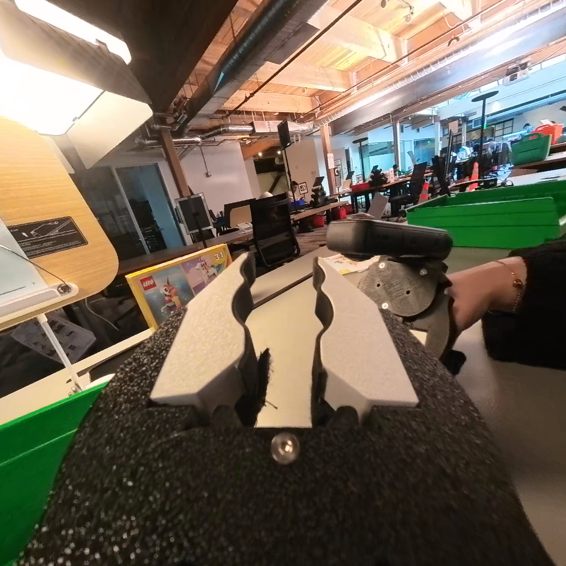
the spot at pixel column 296, row 62 depth from viewpoint - 187.4 inches
shallower of the spot at pixel column 20, row 500 and the spot at pixel column 216, row 328 - the spot at pixel column 216, row 328
the spot at pixel column 171, row 261 camera range - 17.2 inches
the spot at pixel column 16, row 218 depth estimate - 10.4 inches
